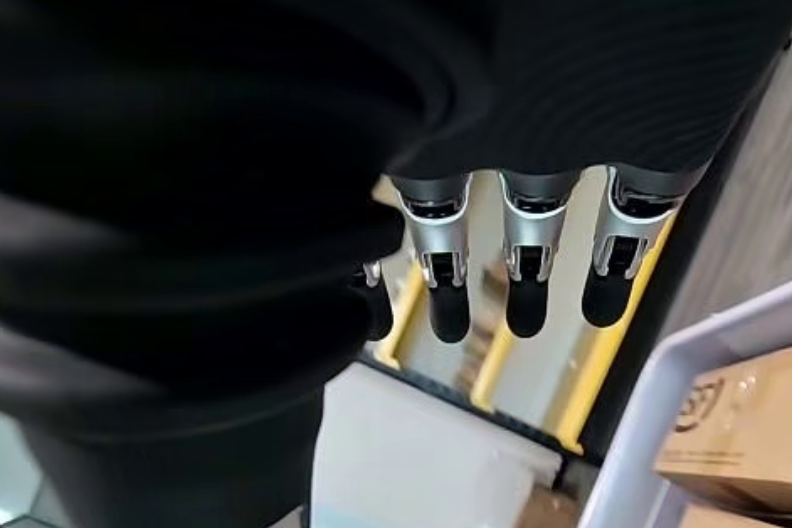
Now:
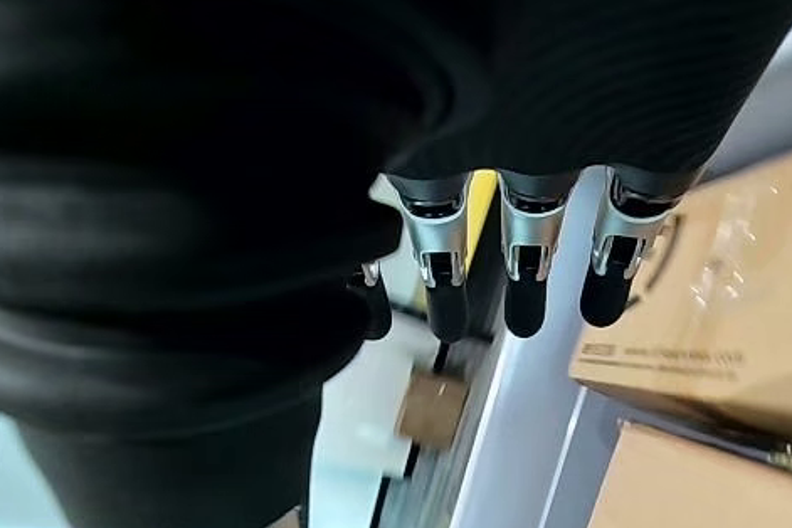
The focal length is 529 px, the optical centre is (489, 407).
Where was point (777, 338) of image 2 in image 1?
[757, 446]
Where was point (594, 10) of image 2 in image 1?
on the gripper
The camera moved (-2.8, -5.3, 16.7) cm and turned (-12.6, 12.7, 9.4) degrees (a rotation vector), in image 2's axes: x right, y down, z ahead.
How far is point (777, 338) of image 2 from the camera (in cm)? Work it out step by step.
Match in image 1: (757, 446)
Lens distortion: small
With the camera's turn undone = (757, 446) rotated by (12.6, -12.7, -9.4) degrees = (619, 298)
Parallax in x = 619 - 777 = -158 px
Pixels from centre = 619 - 489 = 130 px
Depth = (focal length × move right - pixels from centre × move ahead) / parallax = (529 × (-2.8) - 130 × 16.7) / (-158) = (-1481.2 - 2171) / (-158) = -3652.2 / (-158) = 23.1 cm
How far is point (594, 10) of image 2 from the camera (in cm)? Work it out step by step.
Match in image 1: it moves with the camera, so can't triangulate
Estimated depth ≈ 5.7 cm
